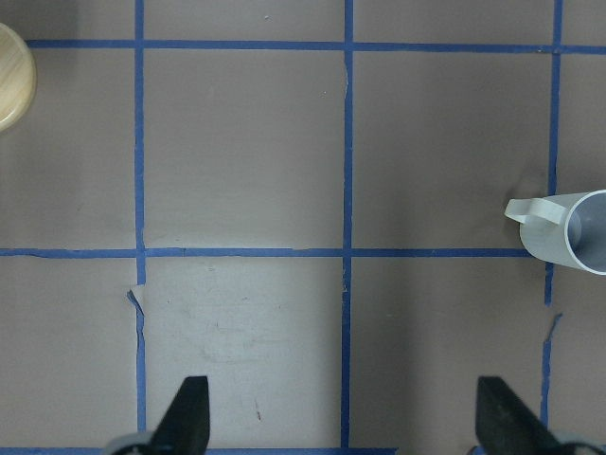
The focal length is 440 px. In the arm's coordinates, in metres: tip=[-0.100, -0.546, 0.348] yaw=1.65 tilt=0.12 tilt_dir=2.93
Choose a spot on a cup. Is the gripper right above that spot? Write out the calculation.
Cup: pixel (562, 227)
Spot straight below the gripper: (308, 279)
Gap right in the image ≈ 0.243 m
Gap up in the image ≈ 0.055 m
Image right, in the arm's axes = (cos(yaw), sin(yaw)) = (cos(1.65), sin(1.65)) = (-0.079, 0.997)
Image up, in the arm's axes = (-sin(yaw), cos(yaw)) = (-0.997, -0.079)
Move = gap right * image right + gap up * image up = 0.243 * (-0.079, 0.997) + 0.055 * (-0.997, -0.079) = (-0.074, 0.238) m
Target = tip + move = (-0.100, -0.546) + (-0.074, 0.238) = (-0.174, -0.308) m
Length of the move = sqrt((-0.074)^2 + 0.238^2) = 0.249 m
Lined up (within 0.02 m)? 0.249 >= 0.02, so no
